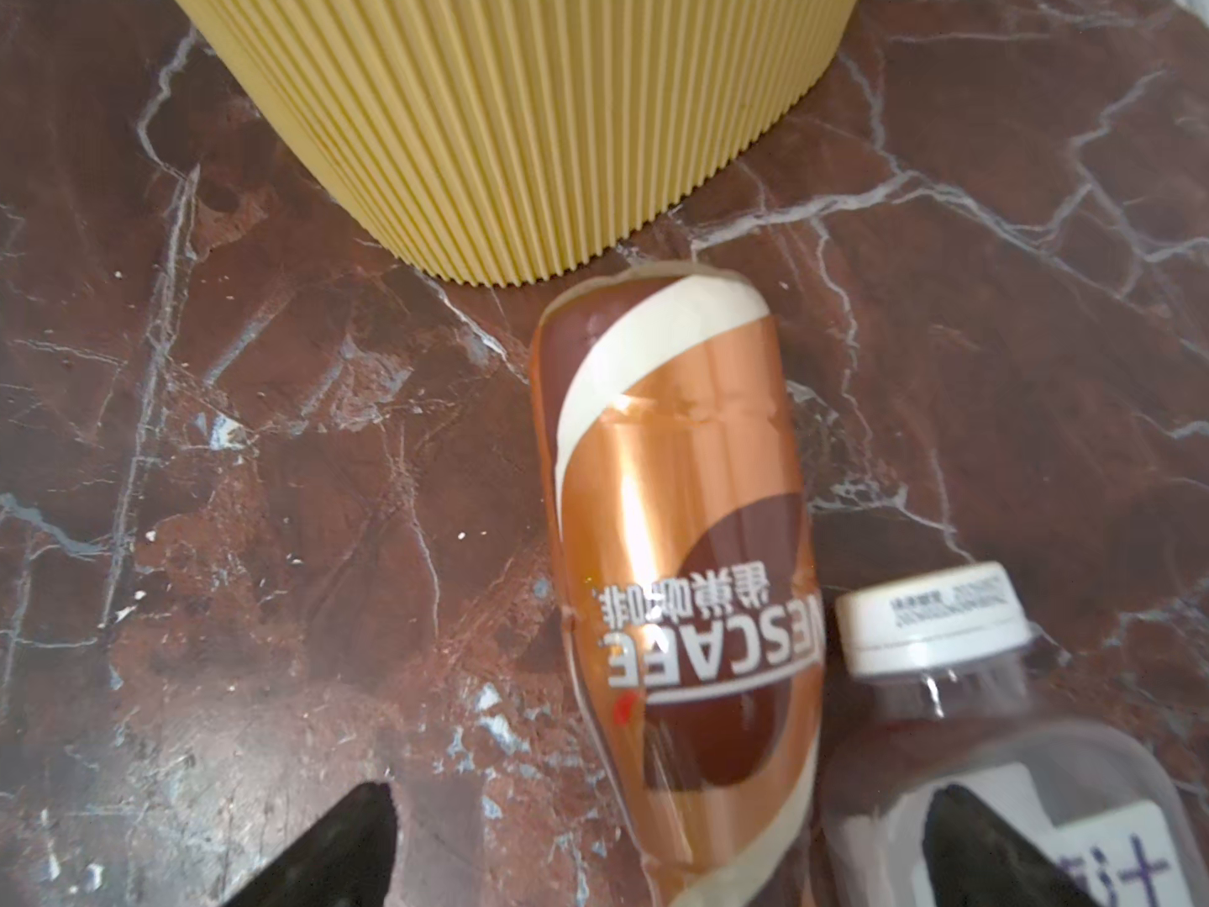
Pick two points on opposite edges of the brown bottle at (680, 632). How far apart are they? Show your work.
Real span ~ 5.1 cm
Opposite edges: (567, 649), (822, 612)
Span in pixels = sqrt((822 - 567)**2 + (649 - 612)**2) = 258 px
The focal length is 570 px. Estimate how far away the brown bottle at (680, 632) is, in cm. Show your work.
Distance from the camera = focal length * real span / span in pixels = 570 * 5.1 / 258 = 11.3 cm
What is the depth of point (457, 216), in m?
0.146
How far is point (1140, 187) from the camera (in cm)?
19.7
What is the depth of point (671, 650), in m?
0.101
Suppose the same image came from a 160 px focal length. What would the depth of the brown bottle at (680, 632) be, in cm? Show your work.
Distance from the camera = focal length * real span / span in pixels = 160 * 5.1 / 258 = 3.2 cm
